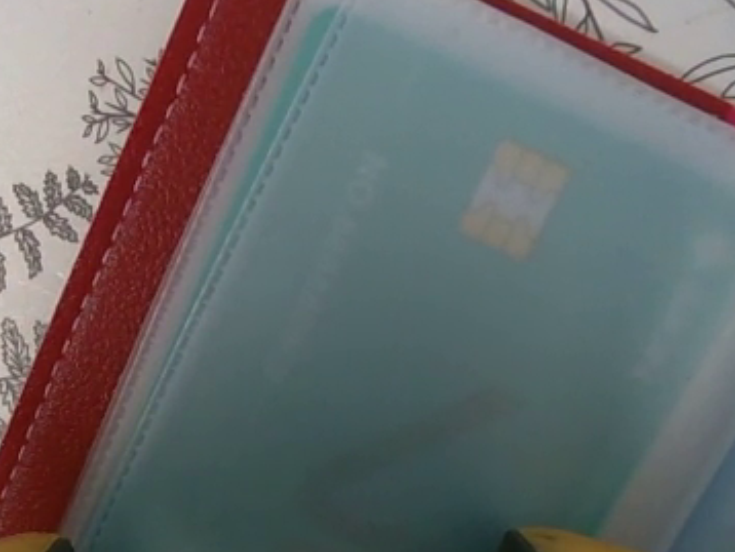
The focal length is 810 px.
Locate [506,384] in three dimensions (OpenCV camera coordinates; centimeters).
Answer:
(1.6, 1.3, 9.6)

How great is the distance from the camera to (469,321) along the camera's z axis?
9.5cm

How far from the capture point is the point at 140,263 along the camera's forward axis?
0.10 m

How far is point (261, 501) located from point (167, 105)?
0.05 m

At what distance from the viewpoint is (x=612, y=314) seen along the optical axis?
9.5 cm

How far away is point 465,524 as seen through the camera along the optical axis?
98 millimetres

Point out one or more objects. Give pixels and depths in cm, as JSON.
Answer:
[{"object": "teal credit card", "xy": [446, 321], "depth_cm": 9.5}, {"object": "card holder", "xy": [138, 198], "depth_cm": 9.6}]

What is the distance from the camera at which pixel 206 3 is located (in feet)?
0.30

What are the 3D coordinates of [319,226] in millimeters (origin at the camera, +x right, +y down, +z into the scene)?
(-6, -6, 94)

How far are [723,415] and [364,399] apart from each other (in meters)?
0.04

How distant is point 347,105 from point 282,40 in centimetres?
1.1

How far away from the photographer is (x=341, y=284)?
9.4 cm

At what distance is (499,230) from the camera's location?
0.308ft

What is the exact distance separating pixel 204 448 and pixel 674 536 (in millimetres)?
57

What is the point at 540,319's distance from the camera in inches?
3.74
